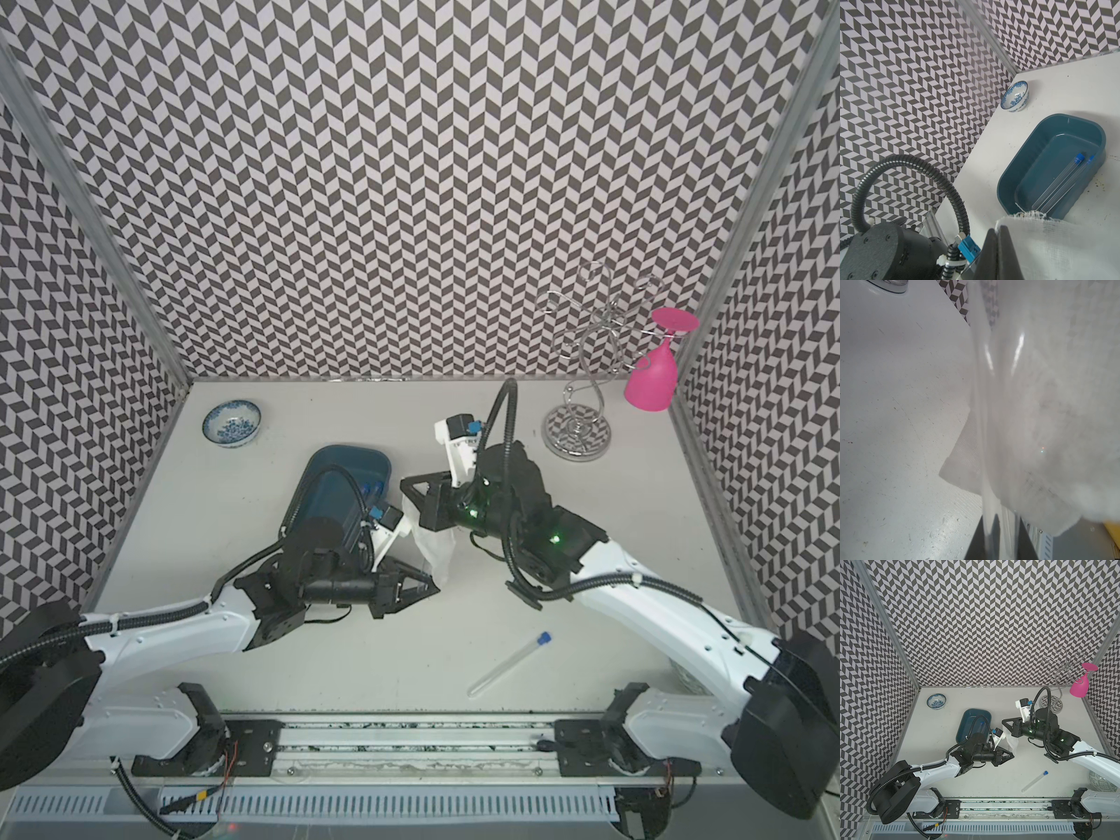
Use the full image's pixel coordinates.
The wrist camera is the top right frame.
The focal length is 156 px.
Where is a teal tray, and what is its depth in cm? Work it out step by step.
Pixel: (1101, 138)
Edge pixels: (1023, 209), (1087, 120)
Size in the image = √((1087 - 1023)² + (209 - 120)²) = 110 px
Real size ≈ 23.2 cm
Depth = focal length × real size / size in the image = 156 × 23.2 / 110 = 32.9 cm
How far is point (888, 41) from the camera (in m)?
0.49
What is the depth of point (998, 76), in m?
0.73
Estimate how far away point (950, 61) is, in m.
0.60
